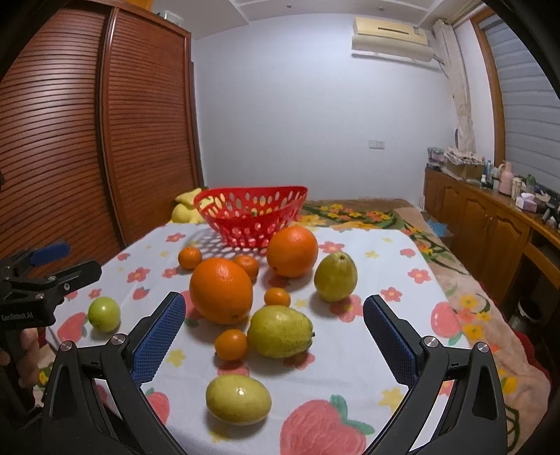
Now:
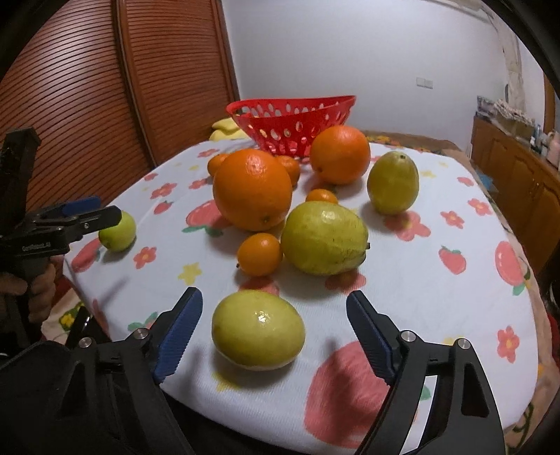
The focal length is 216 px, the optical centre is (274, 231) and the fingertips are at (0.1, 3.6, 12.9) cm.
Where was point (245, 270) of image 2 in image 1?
[221, 357]
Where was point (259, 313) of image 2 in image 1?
[239, 389]
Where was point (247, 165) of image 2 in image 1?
[217, 276]
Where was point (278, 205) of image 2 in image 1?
[243, 306]
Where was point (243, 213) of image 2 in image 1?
[217, 313]
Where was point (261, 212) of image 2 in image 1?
[231, 312]
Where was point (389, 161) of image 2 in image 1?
[330, 263]
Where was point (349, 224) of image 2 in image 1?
[296, 323]
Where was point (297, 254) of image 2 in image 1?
[260, 346]
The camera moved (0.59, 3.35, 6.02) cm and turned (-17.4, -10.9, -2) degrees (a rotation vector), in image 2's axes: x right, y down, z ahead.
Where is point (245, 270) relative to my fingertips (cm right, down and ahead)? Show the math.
Match in image 1: (221, 357)
Lens distortion: too large to triangulate
Depth ≈ 16.9 cm
Right of the camera = (x - centre x) × depth / focal length = (245 - 274) × 16.9 / 216 = -2.3 cm
Down from the camera = (y - centre y) × depth / focal length = (270 - 231) × 16.9 / 216 = 3.1 cm
From the fingertips = (right, down, depth) - fingertips = (-2.3, 3.1, 16.9) - (0.1, 3.6, 12.9) = (-2.4, -0.5, 4.0) cm
Between the fingers? no
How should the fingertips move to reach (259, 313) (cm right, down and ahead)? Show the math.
Match in image 1: (239, 389)
Lens distortion: too large to triangulate
Depth ≈ 10.5 cm
Right of the camera ≈ -0.8 cm
Down from the camera ≈ 4.2 cm
From the fingertips = (right, down, depth) - fingertips = (-0.8, 4.2, 10.5) - (0.1, 3.6, 12.9) = (-0.9, 0.6, -2.4) cm
Between the fingers? yes
